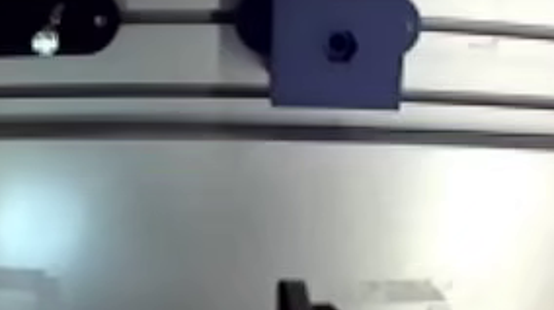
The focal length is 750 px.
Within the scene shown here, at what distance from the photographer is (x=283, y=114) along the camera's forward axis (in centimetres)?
50.2

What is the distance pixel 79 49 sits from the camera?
1.532ft

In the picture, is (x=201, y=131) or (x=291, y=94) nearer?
(x=291, y=94)

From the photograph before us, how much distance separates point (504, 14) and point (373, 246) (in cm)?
18.7

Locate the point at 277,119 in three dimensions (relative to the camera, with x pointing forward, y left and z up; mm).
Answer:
(503, -1, 23)

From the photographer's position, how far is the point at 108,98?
0.494 m

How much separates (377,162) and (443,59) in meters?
0.083

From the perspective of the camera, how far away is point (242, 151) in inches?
19.62

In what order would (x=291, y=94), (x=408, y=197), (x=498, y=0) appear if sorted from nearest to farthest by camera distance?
(x=291, y=94) < (x=498, y=0) < (x=408, y=197)

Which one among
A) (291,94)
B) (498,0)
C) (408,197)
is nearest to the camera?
(291,94)

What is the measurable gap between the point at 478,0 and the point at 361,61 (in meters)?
0.114

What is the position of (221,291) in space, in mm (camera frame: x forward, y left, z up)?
(538, 40, -99)

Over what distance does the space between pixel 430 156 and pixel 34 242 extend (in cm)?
28.7

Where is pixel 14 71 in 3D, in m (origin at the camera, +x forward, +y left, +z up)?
(0.483, 0.176, 0.059)

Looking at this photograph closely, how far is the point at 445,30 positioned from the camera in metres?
0.485

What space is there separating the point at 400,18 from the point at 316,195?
0.153 meters

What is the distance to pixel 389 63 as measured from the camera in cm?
41.7

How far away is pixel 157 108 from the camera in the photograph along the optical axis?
1.634ft

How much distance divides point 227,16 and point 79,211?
170 mm

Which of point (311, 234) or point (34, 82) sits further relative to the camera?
point (311, 234)

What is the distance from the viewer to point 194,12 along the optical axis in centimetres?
48.0

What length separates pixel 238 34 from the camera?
0.468 metres

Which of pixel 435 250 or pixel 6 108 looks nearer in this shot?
pixel 6 108
